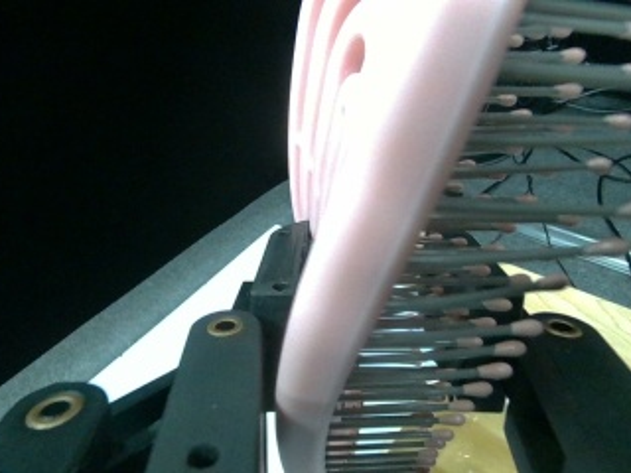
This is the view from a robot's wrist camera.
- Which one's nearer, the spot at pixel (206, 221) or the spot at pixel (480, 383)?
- The spot at pixel (480, 383), I think.
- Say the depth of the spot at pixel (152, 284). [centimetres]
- Roughly 147.2 centimetres.
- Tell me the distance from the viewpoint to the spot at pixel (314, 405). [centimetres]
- Roughly 6.1 centimetres.
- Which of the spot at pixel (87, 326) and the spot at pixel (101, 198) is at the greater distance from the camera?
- That's the spot at pixel (87, 326).
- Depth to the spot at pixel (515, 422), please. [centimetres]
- About 6.7 centimetres.
